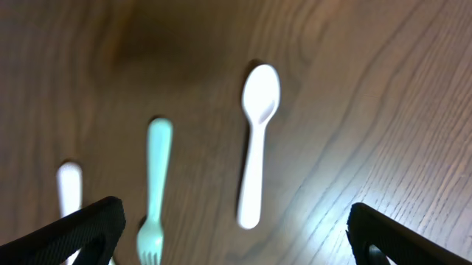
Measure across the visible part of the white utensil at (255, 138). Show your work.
Physical size ≈ 16.3 cm
Endpoints: (244, 228), (265, 64)
Size in pixels = √((265 - 244)² + (228 - 64)²) = 165 px
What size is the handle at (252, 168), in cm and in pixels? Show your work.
Physical size ≈ 10.5 cm
Endpoints: (247, 228), (257, 125)
Size in pixels = √((257 - 247)² + (228 - 125)²) = 103 px
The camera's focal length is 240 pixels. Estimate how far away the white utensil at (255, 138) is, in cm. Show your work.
Depth = focal length · physical size / size in pixels = 240 · 16.3 / 165 = 23.7 cm
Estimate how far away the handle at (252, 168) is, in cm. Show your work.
Depth = focal length · physical size / size in pixels = 240 · 10.5 / 103 = 24.5 cm
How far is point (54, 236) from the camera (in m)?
0.07
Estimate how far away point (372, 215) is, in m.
0.08
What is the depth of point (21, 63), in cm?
23.5
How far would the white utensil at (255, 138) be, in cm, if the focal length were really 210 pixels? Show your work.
Depth = focal length · physical size / size in pixels = 210 · 16.3 / 165 = 20.7 cm
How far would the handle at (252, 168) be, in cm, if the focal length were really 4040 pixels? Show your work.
Depth = focal length · physical size / size in pixels = 4040 · 10.5 / 103 = 411.8 cm
